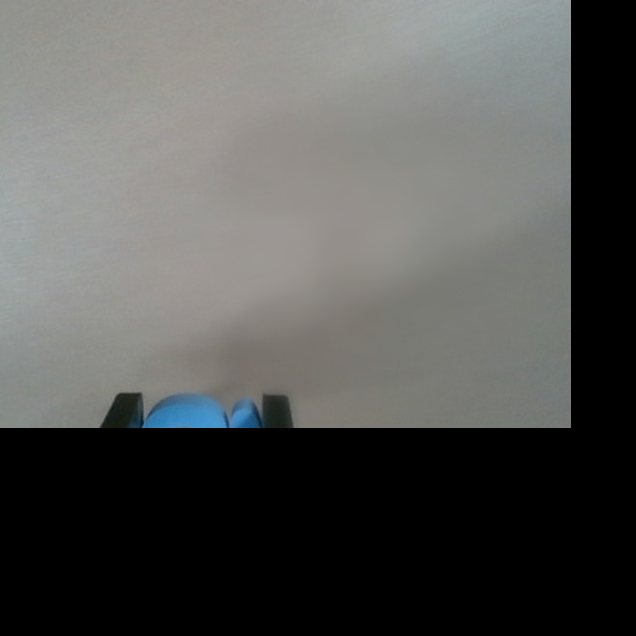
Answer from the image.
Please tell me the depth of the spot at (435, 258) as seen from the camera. 20 cm from the camera.
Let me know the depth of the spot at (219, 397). It's about 19 cm away.
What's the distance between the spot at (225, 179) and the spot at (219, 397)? Close to 8 cm.
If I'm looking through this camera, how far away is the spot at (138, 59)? The spot at (138, 59) sits about 19 cm away.
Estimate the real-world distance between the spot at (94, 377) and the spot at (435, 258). Looks like 12 cm.
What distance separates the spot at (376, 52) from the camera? Roughly 19 cm from the viewpoint.
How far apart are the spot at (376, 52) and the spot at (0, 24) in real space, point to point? Estimated: 12 cm.
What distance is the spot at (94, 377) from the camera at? It's about 19 cm away.
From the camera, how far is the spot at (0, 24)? I'd estimate 18 cm.
